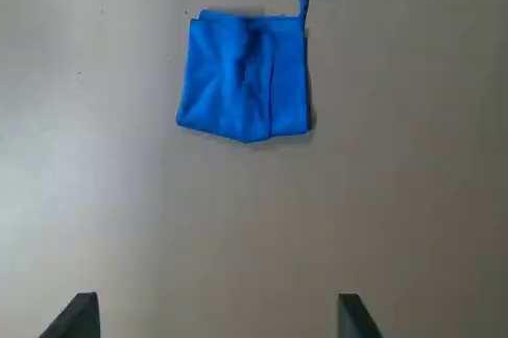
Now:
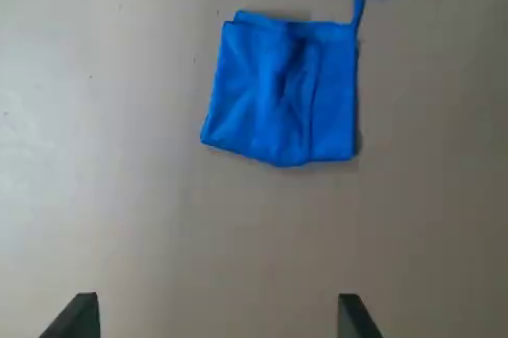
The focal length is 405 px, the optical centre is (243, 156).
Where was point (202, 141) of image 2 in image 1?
[178, 123]
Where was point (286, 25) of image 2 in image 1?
[242, 20]
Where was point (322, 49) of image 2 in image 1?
[275, 39]
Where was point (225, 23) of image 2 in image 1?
[192, 21]
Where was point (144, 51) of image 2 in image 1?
[124, 48]
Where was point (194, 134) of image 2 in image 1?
[170, 117]
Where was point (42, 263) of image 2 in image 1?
[41, 240]
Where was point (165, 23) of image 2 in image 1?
[141, 23]
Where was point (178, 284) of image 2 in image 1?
[163, 254]
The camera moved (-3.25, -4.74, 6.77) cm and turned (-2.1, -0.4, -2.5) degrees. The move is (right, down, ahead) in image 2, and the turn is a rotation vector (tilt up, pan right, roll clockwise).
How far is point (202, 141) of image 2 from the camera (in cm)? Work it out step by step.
Same point in image 1: (178, 123)
Lens distortion: small
Corrected for the turn = (178, 123) rotated by (2.1, 0.4, 2.5) degrees = (182, 105)
Parallax in y = 105 − 141 = -36 px
Pixels from centre = 105 − 156 = -51 px
Depth = (focal length × move down − pixels from centre × move ahead) ÷ parallax = (405 × (-4.74) − (-51) × 6.77) ÷ (-36) = (-1919.7 − (-345.27)) ÷ (-36) = -1574.43 ÷ (-36) = 43.7 cm
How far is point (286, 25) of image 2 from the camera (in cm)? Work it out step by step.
Same point in image 1: (242, 20)
Lens distortion: small
Corrected for the turn = (242, 20) rotated by (2.1, 0.4, 2.5) degrees = (251, 3)
Parallax in x = 251 − 286 = -35 px
Pixels from centre = 251 − 243 = 8 px
Depth = (focal length × move right − pixels from centre × move ahead) ÷ parallax = (405 × (-3.25) − 8 × 6.77) ÷ (-35) = (-1316.25 − 54.16) ÷ (-35) = -1370.41 ÷ (-35) = 39.2 cm
